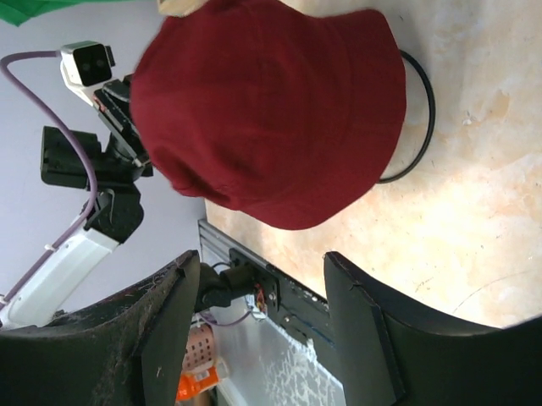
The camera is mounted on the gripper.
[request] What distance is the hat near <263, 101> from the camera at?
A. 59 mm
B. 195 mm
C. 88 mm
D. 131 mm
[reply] B
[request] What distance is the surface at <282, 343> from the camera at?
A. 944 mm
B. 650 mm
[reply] B
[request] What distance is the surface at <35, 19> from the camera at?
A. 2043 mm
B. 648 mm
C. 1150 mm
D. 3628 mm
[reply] B
